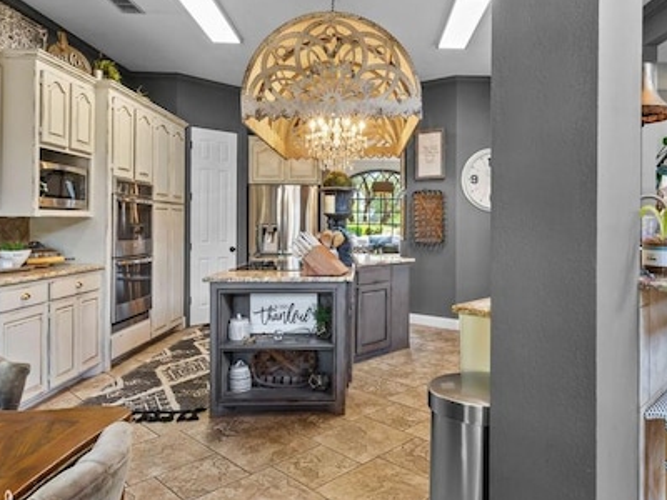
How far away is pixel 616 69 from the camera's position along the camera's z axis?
1160 millimetres

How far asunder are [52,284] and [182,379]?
3.89 ft

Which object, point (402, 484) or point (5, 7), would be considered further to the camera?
point (5, 7)

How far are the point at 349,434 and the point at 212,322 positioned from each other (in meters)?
1.09

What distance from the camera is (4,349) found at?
130 inches

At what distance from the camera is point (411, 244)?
6.19 metres

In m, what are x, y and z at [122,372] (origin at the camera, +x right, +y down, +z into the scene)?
(-1.73, 1.00, 4.42)

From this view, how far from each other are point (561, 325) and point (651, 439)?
86 cm

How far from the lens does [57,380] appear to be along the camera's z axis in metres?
3.81

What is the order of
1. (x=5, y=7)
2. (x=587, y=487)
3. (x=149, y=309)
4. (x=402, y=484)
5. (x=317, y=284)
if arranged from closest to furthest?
(x=587, y=487)
(x=402, y=484)
(x=317, y=284)
(x=5, y=7)
(x=149, y=309)

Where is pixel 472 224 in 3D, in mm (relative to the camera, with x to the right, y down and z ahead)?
(1713, -319, 5843)

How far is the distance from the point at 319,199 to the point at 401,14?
2.83 metres

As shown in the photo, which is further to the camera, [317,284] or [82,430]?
[317,284]

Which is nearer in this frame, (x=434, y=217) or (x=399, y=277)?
(x=399, y=277)

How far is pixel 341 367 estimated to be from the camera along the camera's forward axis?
127 inches

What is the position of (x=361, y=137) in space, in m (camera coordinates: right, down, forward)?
(0.22, -0.84, 3.61)

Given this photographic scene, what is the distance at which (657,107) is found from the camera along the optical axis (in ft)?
6.19

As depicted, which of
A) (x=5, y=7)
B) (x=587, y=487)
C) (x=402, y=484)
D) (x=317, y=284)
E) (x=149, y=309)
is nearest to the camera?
(x=587, y=487)

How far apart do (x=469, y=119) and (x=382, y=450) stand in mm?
4319

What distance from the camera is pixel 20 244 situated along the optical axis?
3991 millimetres

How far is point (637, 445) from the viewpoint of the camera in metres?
1.47

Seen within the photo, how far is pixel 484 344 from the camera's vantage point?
1842mm

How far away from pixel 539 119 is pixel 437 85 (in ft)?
16.7
